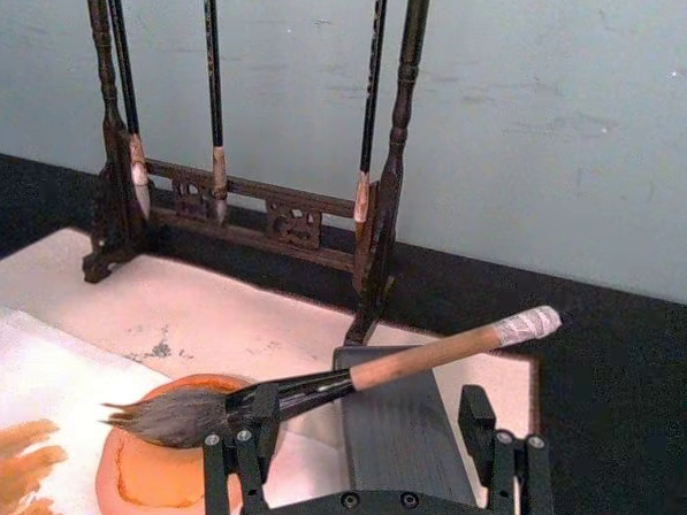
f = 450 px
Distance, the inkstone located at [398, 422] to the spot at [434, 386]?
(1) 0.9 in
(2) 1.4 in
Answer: 2
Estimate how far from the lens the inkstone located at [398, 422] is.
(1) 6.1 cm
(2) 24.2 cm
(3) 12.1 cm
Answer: 2
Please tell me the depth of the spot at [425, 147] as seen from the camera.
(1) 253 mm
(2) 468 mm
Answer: 2
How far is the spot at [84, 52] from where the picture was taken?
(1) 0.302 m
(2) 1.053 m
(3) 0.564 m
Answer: 3
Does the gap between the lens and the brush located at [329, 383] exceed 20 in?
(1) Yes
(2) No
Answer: 2
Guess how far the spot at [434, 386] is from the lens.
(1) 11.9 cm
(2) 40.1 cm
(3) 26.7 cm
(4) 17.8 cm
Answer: 3
